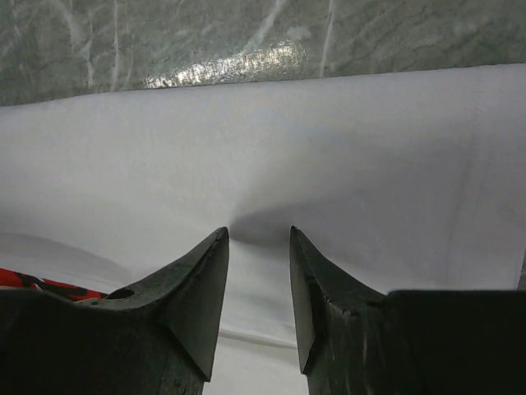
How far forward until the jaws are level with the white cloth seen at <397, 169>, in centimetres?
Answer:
The approach-axis offset between the TCP and the white cloth seen at <397, 169> is 1.3cm.
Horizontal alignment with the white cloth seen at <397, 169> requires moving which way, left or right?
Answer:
The lateral correction needed for the white cloth seen at <397, 169> is to the right.
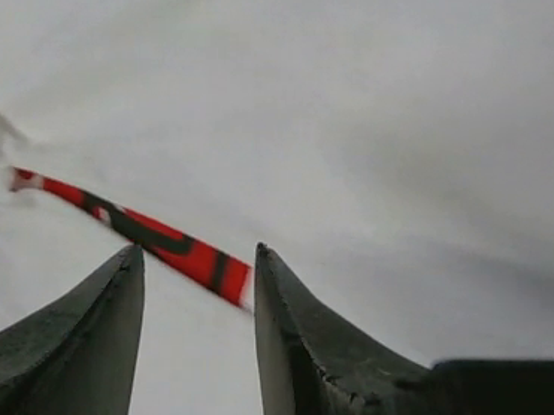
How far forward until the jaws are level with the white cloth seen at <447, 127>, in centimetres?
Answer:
The approach-axis offset between the TCP and the white cloth seen at <447, 127> is 5.3cm.
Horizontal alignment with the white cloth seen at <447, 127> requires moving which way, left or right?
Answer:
The lateral correction needed for the white cloth seen at <447, 127> is to the right.
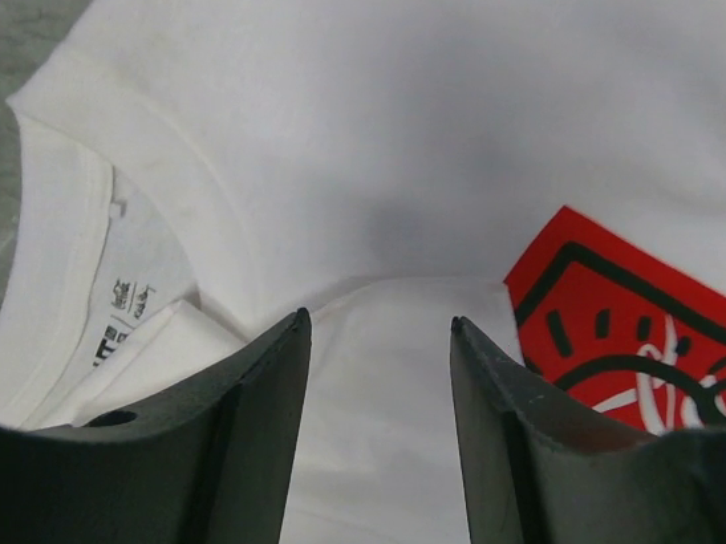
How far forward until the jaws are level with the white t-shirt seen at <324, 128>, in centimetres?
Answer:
The approach-axis offset between the TCP and the white t-shirt seen at <324, 128> is 6.9cm.
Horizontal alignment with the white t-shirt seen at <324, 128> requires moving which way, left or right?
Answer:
The lateral correction needed for the white t-shirt seen at <324, 128> is to the left.
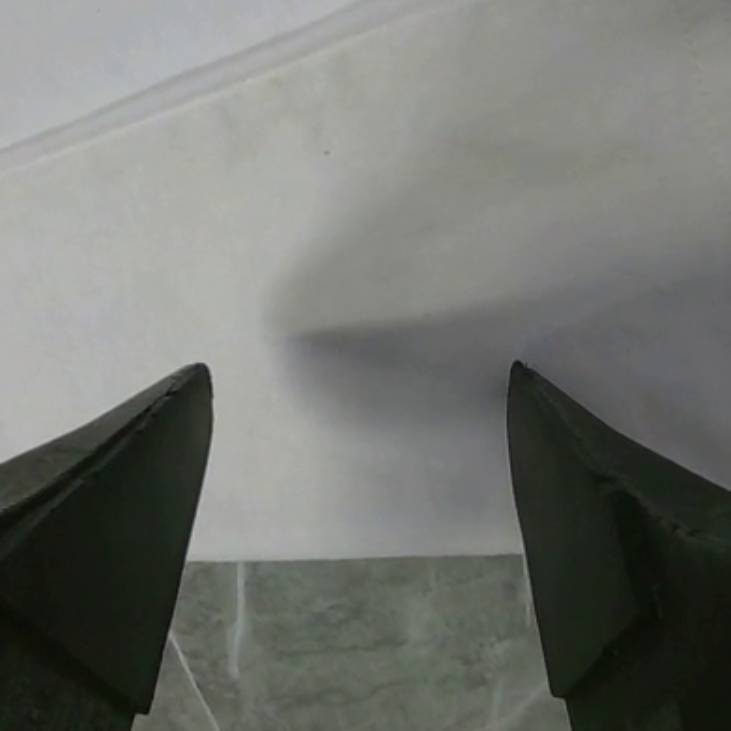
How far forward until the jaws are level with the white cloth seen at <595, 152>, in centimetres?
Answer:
The approach-axis offset between the TCP and the white cloth seen at <595, 152> is 2.5cm.
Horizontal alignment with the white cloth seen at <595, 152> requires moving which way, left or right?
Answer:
The lateral correction needed for the white cloth seen at <595, 152> is to the right.
